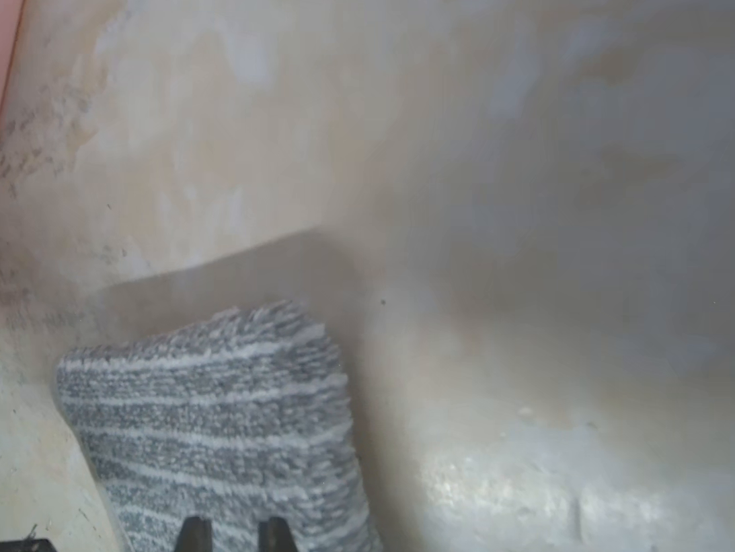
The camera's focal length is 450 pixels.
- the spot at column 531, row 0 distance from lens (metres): 0.100
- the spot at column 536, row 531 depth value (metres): 0.127
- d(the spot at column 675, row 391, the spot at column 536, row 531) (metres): 0.046
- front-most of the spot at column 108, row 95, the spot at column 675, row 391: spot at column 675, row 391
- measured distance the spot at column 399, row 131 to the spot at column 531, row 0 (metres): 0.034
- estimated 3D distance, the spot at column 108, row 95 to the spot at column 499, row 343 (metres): 0.150
